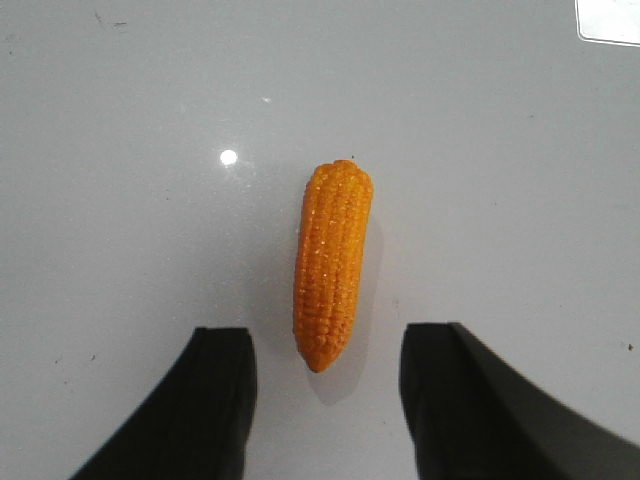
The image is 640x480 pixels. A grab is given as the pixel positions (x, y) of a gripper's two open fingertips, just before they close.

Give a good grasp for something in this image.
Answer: [[281, 258], [377, 274]]

